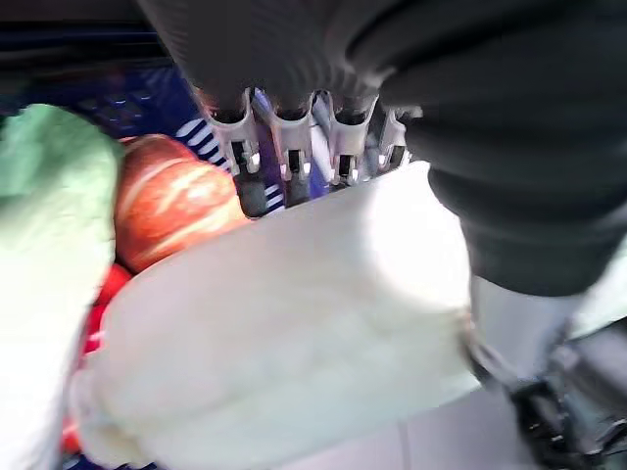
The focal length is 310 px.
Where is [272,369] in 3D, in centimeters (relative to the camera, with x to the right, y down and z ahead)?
(-1.6, 4.1, 10.6)

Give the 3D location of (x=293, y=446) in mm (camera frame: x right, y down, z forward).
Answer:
(-9, 69, 109)

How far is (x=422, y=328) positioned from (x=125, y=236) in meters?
0.309

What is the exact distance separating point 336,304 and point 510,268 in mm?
58

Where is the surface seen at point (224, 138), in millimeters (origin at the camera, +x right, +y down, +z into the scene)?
(-37, -44, 120)

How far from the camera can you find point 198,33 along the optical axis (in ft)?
0.209

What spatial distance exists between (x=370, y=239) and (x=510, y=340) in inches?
2.13

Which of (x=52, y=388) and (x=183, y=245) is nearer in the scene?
(x=52, y=388)

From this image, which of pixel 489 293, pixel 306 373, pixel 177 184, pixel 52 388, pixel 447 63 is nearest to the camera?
pixel 447 63

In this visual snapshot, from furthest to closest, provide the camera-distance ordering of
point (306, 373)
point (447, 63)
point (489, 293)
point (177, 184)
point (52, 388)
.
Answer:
point (177, 184), point (52, 388), point (306, 373), point (489, 293), point (447, 63)

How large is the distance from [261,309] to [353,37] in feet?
0.288

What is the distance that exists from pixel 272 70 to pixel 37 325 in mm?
233

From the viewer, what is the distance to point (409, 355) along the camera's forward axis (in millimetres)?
108

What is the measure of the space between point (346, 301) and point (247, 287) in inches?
1.49

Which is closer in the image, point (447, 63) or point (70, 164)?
point (447, 63)

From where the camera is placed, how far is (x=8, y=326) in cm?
19.1

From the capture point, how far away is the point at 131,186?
29.2cm

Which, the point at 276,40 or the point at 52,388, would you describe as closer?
the point at 276,40

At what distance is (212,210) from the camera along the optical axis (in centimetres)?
30.6

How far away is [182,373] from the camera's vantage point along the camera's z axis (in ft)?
0.332

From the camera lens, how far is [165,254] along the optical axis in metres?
0.312

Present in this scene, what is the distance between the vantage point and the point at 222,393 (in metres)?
0.100

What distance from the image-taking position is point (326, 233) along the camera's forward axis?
120mm
